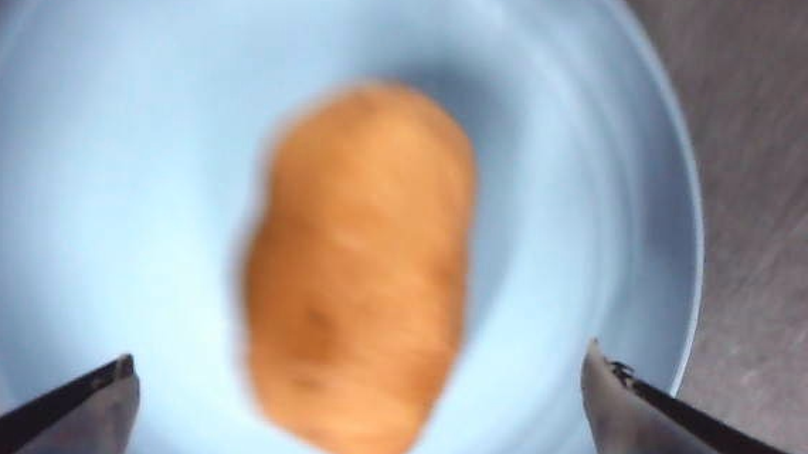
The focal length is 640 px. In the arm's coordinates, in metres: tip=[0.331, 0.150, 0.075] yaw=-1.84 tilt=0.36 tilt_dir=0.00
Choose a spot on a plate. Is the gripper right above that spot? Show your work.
Plate: at (43, 195)
Spot straight below the gripper: (369, 362)
Offset right in the image ≈ -0.099 m
Offset up in the image ≈ 0.039 m
Image right, in the arm's axes = (cos(yaw), sin(yaw)) = (cos(-1.84), sin(-1.84)) = (-0.266, -0.964)
Image up, in the arm's axes = (-sin(yaw), cos(yaw)) = (0.964, -0.266)
Move = offset right × image right + offset up × image up = -0.099 × (-0.266, -0.964) + 0.039 × (0.964, -0.266) = (0.064, 0.085) m
Goal = tip + move = (0.331, 0.150) + (0.064, 0.085) = (0.395, 0.235) m
Length of the move = √(0.064² + 0.085²) = 0.106 m
Lined up (within 0.02 m)? 0.106 ≥ 0.02, so no
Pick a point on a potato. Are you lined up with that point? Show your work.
Potato: at (359, 271)
Spot straight below the gripper: (369, 362)
Offset right in the image ≈ -0.002 m
Offset up in the image ≈ 0.020 m
Image right, in the arm's axes = (cos(yaw), sin(yaw)) = (cos(-1.84), sin(-1.84)) = (-0.266, -0.964)
Image up, in the arm's axes = (-sin(yaw), cos(yaw)) = (0.964, -0.266)
Move = offset right × image right + offset up × image up = -0.002 × (-0.266, -0.964) + 0.020 × (0.964, -0.266) = (0.020, -0.003) m
Goal = tip + move = (0.331, 0.150) + (0.020, -0.003) = (0.351, 0.147) m
Length of the move = √(0.020² + (-0.003)²) = 0.02022 m
Lined up (within 0.02 m)? 0.02022 ≥ 0.02, so no
